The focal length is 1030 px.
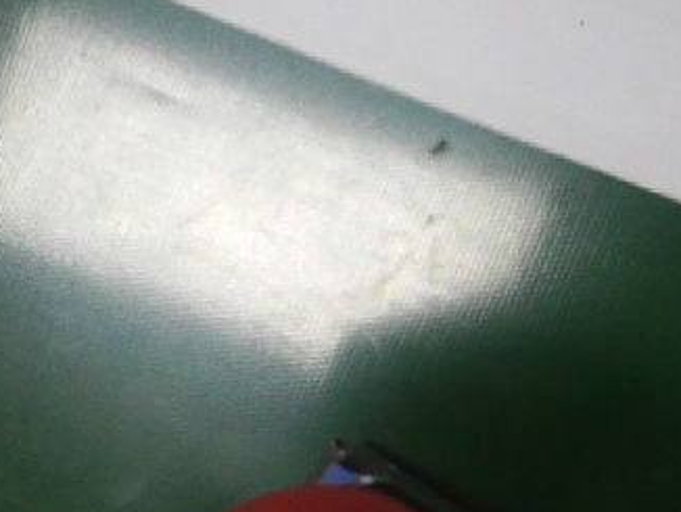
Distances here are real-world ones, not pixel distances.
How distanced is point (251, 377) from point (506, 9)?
0.409 feet

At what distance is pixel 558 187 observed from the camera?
17.8cm

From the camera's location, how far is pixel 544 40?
0.827 ft

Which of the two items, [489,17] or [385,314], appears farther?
[489,17]

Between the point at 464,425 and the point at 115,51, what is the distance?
91 millimetres

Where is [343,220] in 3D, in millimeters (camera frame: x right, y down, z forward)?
(1, -6, 180)

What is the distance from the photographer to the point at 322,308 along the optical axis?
179mm

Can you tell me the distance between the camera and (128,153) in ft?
0.609

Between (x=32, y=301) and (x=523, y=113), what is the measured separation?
0.413 ft

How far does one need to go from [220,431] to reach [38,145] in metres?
0.060

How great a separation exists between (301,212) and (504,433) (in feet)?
0.171

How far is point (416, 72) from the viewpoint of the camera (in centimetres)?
25.4

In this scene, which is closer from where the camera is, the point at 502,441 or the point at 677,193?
the point at 502,441

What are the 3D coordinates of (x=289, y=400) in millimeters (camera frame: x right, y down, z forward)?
(-9, 25, 177)

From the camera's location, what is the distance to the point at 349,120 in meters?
0.183

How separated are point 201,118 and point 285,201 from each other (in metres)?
0.021

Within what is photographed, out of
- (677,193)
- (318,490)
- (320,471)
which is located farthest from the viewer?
(677,193)

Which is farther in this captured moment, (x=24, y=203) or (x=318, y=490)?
(x=24, y=203)

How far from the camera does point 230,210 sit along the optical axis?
0.183 metres

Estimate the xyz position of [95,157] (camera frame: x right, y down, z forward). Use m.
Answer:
(-0.043, -0.017, 0.186)

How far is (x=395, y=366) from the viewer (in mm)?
176

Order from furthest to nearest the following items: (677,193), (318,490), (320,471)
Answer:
(677,193)
(320,471)
(318,490)

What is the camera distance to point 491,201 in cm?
17.8
